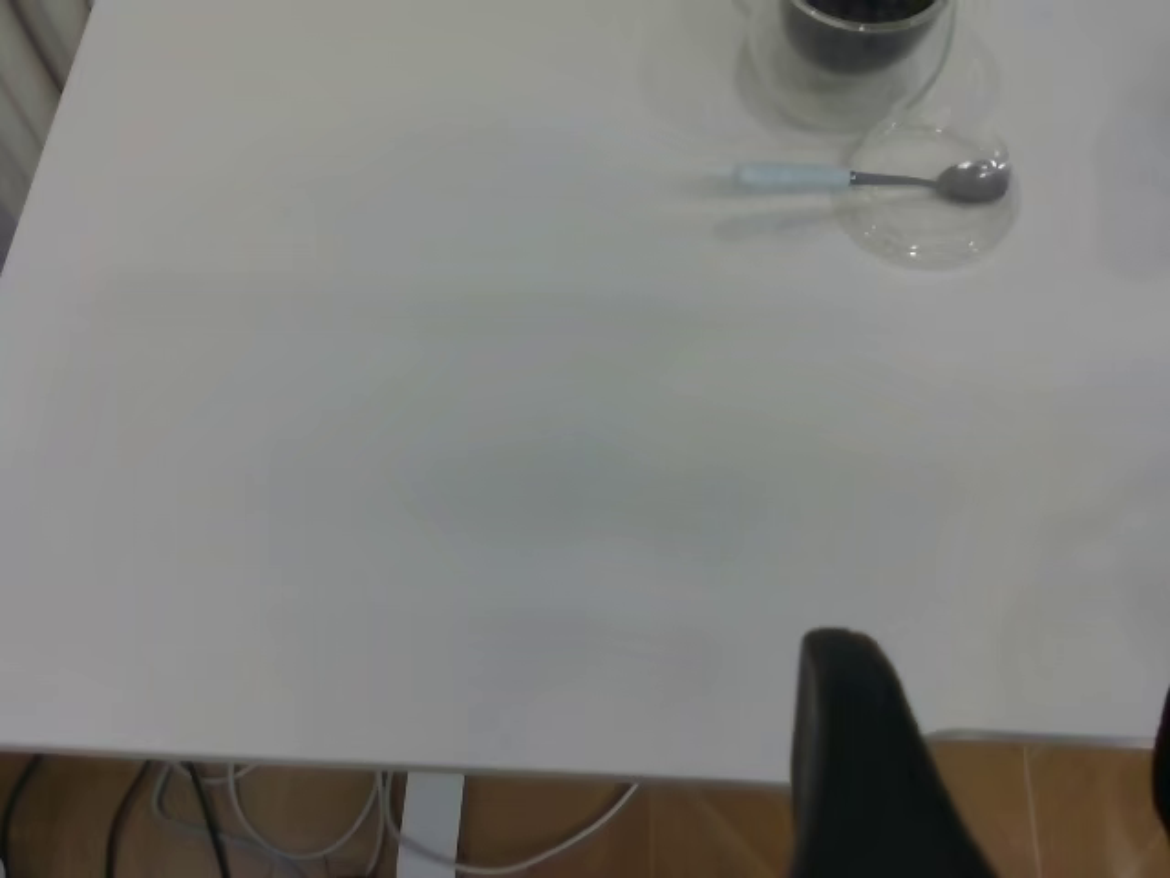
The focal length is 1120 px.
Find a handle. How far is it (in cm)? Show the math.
Location: (761, 174)
Opposite edges: (733, 178), (850, 178)
Span in pixels = 850 − 733 = 117 px
True span ≈ 5.9 cm
Distance = focal length × true span / span in pixels = 1120 × 5.9 / 117 = 56.5 cm
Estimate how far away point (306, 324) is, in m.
0.543
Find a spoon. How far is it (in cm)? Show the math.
Location: (980, 182)
Opposite edges: (741, 185), (1008, 181)
Span in pixels = √((1008 − 741)² + (185 − 181)²) = 267 px
True span ≈ 13.2 cm
Distance = focal length × true span / span in pixels = 1120 × 13.2 / 267 = 55.4 cm
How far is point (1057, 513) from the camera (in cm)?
49.6
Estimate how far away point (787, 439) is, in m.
0.513
